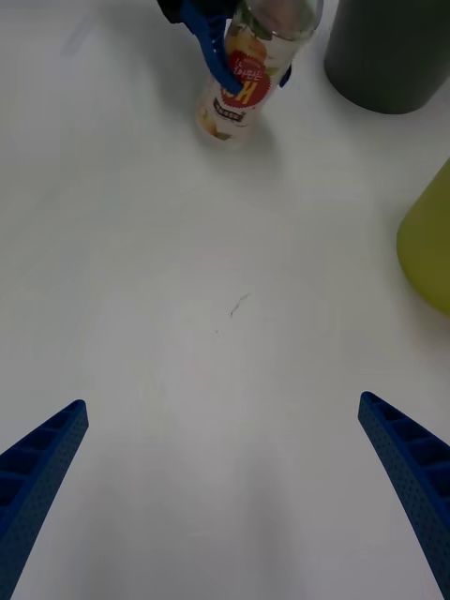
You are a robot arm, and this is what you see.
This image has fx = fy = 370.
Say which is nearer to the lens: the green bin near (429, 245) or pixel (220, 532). Pixel (220, 532) sits closer.
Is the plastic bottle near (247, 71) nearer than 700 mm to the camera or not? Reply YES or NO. YES
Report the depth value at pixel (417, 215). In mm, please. It's 363 mm away.
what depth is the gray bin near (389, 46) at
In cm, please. About 41.5 cm from the camera.
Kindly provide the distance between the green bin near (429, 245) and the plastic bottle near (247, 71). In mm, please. About 234 mm apart.
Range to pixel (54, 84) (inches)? It's 16.4 in away.
